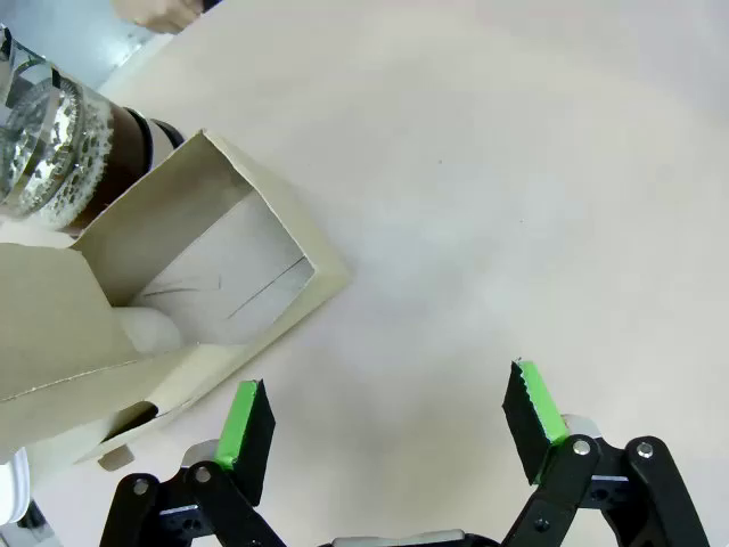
Taking depth into account, point (207, 397) and the small brown cardboard carrier at (68, 331) are 13.8 centimeters apart.
The distance between the camera and the small brown cardboard carrier at (68, 331) comes out to 12.7 centimeters.
The z-distance from the camera to the bare beige tabletop at (513, 205) is 23.1 centimeters.
From where the picture was taken, the dark brown drink at (119, 153) is about 19.1 centimeters away.
The straight-line distance between the bare beige tabletop at (513, 205) and point (492, 131) is 4.8 centimeters.
The vector from the dark brown drink at (119, 153) to point (59, 137) has a length of 4.2 centimeters.
The camera sees point (492, 131) at a depth of 23.5 centimeters.
The distance between the lens and point (475, 505) is 22.3 centimeters.
